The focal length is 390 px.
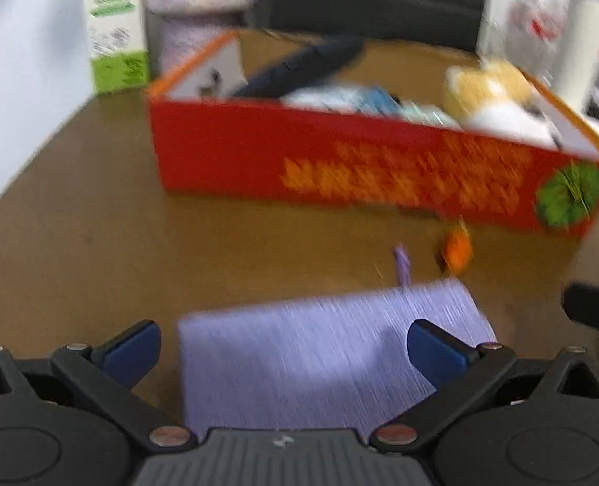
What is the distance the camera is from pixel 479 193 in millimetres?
230

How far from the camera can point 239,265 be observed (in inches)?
8.27

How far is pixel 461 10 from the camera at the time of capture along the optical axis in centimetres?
36.1

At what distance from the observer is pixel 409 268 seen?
21.4 cm

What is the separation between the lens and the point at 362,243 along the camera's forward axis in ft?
0.751

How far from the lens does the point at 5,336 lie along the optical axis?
0.516 feet

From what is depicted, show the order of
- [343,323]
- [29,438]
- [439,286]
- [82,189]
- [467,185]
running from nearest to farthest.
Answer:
[29,438] → [343,323] → [439,286] → [467,185] → [82,189]

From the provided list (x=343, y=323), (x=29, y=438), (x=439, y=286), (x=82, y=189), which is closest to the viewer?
(x=29, y=438)

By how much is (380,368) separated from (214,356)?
0.072 metres

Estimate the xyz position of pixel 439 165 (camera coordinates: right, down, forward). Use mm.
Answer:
(85, -46, 220)

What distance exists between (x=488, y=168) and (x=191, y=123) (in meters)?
0.183

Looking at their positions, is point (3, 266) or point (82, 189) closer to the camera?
point (3, 266)

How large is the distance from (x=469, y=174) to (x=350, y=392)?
0.150 metres

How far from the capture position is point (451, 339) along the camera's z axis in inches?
4.54

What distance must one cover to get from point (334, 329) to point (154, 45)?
0.435 m

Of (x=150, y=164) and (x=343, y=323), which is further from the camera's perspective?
(x=150, y=164)

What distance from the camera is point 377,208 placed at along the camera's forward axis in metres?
0.254

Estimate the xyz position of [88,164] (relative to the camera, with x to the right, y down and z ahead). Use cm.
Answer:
(-17.7, -6.5, 28.7)

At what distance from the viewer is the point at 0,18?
0.406 m

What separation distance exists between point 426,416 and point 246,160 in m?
0.194

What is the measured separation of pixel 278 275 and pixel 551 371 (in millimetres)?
150

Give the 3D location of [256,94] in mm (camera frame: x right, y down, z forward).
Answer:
(-35, -124, 304)

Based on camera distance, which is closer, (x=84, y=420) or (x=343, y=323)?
(x=84, y=420)
